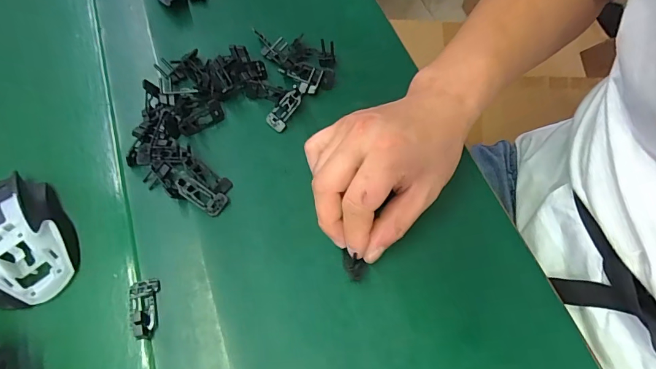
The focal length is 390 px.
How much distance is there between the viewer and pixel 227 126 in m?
0.372

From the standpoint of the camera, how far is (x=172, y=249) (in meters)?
0.317

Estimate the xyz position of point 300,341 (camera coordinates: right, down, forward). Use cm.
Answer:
(-2.0, 11.4, 28.8)

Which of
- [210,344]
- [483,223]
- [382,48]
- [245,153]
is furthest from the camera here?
[382,48]

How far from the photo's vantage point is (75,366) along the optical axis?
0.939ft

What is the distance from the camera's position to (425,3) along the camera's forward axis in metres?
1.423

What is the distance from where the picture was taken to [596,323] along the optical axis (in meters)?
0.324

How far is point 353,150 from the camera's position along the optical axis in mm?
279

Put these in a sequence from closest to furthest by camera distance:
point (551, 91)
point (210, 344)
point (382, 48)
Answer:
point (210, 344)
point (382, 48)
point (551, 91)

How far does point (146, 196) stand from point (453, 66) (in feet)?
0.927

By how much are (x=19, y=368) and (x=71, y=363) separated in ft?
0.116

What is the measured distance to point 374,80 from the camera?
1.313 feet

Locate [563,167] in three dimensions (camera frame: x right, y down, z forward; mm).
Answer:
(244, -17, 411)

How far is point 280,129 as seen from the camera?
0.369 m

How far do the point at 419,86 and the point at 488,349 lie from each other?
0.213 metres

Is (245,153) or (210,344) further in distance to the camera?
(245,153)

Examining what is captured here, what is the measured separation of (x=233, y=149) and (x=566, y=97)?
0.643 m

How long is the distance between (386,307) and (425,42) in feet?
2.358

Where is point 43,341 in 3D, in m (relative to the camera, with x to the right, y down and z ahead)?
(-0.213, 0.117, 0.295)

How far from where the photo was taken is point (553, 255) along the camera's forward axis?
0.358 m

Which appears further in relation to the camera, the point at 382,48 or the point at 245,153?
the point at 382,48

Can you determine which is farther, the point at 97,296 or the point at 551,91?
the point at 551,91

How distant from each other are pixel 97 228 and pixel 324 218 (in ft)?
0.639
